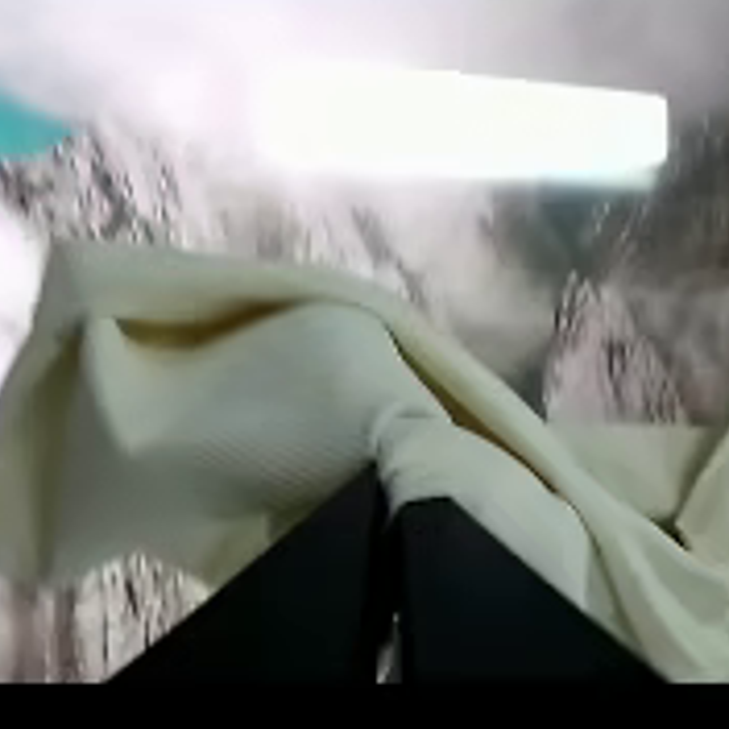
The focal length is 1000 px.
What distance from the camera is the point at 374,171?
19.17 inches

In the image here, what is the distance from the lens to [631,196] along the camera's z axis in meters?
0.518

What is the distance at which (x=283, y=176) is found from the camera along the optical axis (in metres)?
0.476

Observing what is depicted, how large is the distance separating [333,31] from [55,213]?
15.9cm

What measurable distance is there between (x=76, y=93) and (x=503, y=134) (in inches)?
8.19

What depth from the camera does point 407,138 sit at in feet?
1.610

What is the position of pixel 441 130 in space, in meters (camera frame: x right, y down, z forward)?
(0.038, -0.117, 0.495)

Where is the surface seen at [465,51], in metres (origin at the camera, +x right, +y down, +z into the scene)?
(0.051, -0.157, 0.497)

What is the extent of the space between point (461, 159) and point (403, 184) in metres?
0.033

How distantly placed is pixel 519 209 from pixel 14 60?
0.821 feet

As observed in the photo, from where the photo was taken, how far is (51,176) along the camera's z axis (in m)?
0.451

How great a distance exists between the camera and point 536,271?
1.658 ft

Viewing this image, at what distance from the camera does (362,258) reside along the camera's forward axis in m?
0.485

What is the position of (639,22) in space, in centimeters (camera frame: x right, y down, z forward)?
(14.4, -17.9, 51.8)

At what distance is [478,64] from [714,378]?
20.5 cm

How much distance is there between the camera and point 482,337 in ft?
1.631

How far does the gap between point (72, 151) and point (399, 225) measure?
15.8cm

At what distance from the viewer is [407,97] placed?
49.1 centimetres
